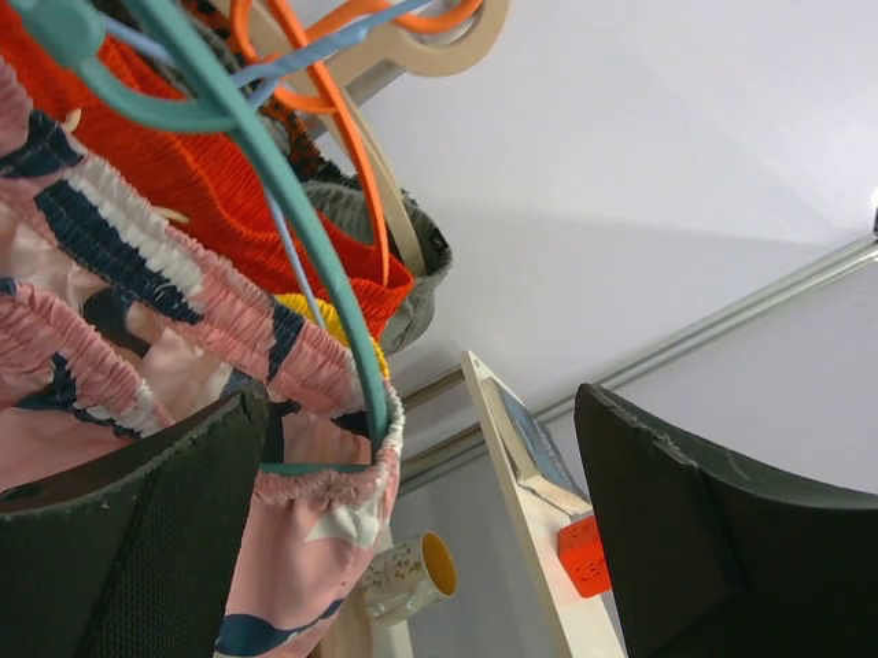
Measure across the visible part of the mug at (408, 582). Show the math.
Physical size ~ 8.2 cm
Opposite edges: (392, 548), (421, 607)
Size in pixels = sqrt((421 - 392)**2 + (607 - 548)**2) = 66 px
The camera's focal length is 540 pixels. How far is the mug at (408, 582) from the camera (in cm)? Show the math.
Distance from the camera = focal length * physical size / size in pixels = 540 * 8.2 / 66 = 67.1 cm
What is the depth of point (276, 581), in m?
0.195
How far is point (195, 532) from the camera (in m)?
0.099
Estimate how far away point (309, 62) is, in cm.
21.2
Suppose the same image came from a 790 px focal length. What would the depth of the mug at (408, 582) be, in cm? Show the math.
Distance from the camera = focal length * physical size / size in pixels = 790 * 8.2 / 66 = 98.2 cm
